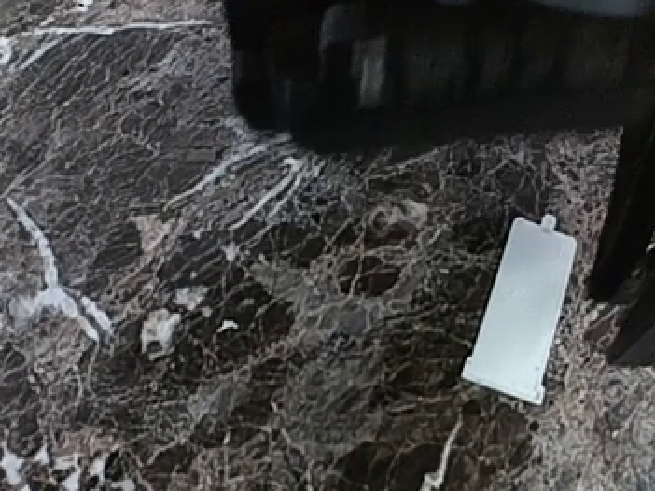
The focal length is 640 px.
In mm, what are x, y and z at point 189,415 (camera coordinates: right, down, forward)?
(-43, 51, 188)

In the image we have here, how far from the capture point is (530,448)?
18.2cm

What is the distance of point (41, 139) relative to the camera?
233 mm

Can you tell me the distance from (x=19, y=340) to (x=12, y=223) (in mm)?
46

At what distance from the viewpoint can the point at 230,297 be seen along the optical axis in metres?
0.205

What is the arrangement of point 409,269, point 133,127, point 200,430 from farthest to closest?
point 133,127 → point 409,269 → point 200,430

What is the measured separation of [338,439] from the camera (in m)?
0.185

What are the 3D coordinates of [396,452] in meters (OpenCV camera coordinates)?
(0.020, 0.062, 0.183)

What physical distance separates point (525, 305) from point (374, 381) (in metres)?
0.056

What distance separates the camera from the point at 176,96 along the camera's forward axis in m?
0.240

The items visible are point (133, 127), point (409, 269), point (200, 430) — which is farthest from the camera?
point (133, 127)

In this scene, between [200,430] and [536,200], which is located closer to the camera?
[200,430]

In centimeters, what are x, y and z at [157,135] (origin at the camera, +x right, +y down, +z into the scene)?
(-6.3, -4.2, 23.2)

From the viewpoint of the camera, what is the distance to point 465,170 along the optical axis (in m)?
0.225

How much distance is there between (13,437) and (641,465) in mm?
204

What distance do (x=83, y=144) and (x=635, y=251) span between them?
194 millimetres

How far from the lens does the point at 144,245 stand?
21.3 cm

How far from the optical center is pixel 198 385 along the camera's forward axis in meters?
0.193

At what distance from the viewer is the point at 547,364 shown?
0.193 m

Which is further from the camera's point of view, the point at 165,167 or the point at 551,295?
the point at 165,167

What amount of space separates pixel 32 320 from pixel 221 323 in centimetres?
6.7

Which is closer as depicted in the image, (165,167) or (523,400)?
(523,400)
